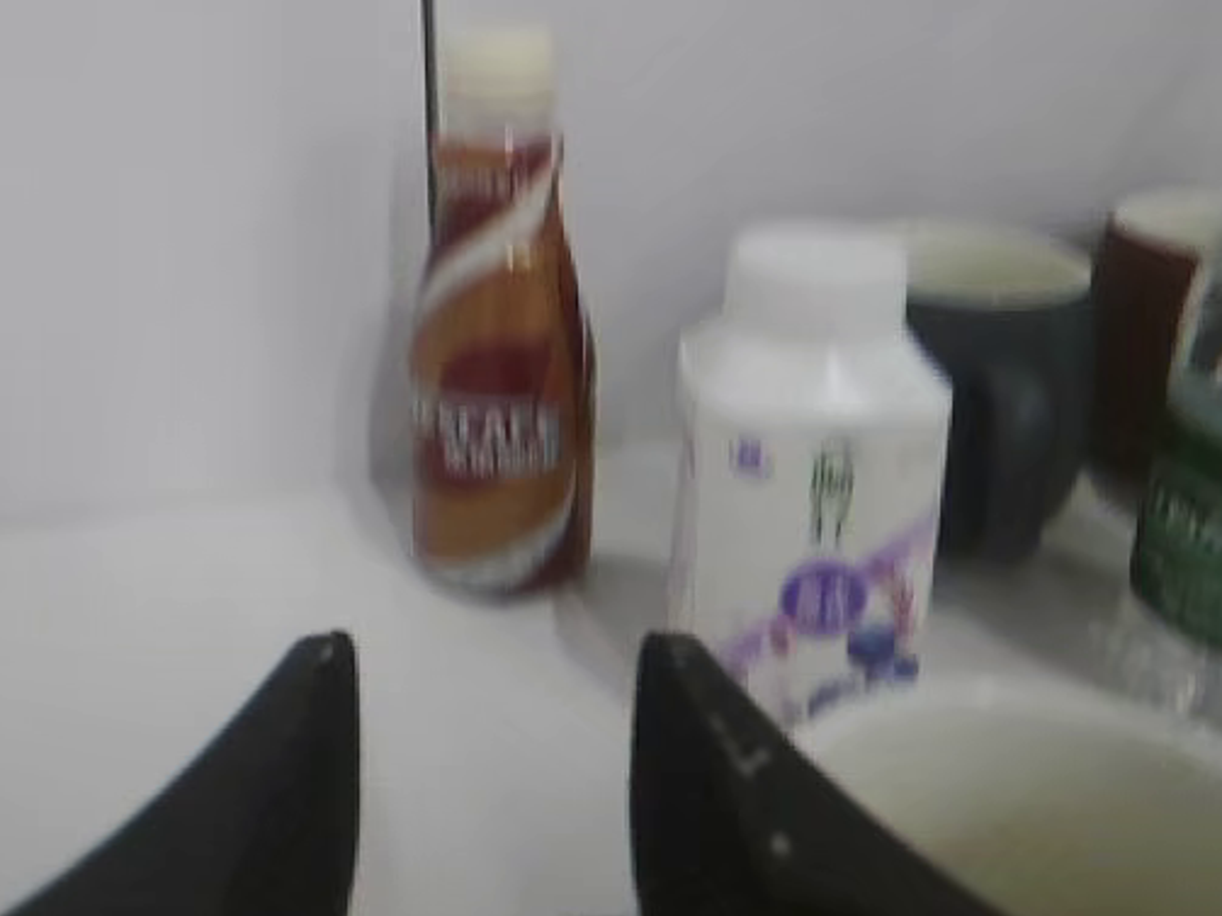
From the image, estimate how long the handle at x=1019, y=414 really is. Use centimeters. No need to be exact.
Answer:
5
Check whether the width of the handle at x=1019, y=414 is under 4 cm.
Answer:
yes
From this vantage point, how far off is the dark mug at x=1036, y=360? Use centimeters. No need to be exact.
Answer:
35
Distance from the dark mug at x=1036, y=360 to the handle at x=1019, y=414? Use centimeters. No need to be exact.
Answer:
3
